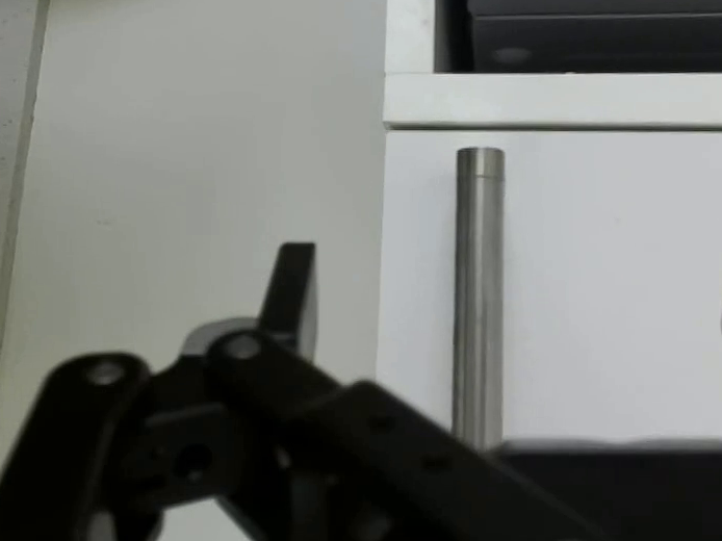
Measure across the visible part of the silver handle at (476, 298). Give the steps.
Real span ≈ 1.6 cm
Endpoints: (453, 298), (503, 299)
Span in the image = sqrt((503 - 453)^2 + (299 - 298)^2) = 50 px
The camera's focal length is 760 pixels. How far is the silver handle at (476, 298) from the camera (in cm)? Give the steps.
Depth = focal length * real span / span in the image = 760 * 1.6 / 50 = 24.3 cm
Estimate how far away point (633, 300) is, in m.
0.260
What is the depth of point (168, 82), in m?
0.700
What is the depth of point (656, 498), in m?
0.086
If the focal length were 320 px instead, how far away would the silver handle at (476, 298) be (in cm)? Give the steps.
Depth = focal length * real span / span in the image = 320 * 1.6 / 50 = 10.2 cm
